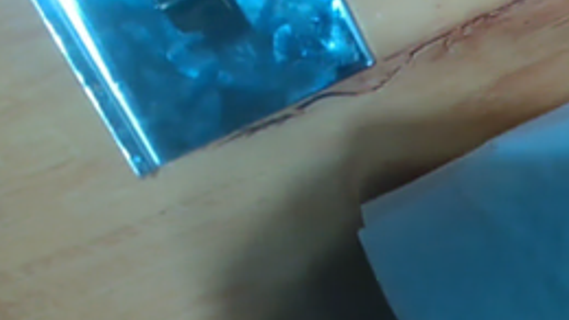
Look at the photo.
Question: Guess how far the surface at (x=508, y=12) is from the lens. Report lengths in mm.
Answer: 394

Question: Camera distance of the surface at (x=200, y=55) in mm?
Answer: 394

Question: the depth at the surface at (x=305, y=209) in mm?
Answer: 410

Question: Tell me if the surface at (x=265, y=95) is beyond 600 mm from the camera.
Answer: no

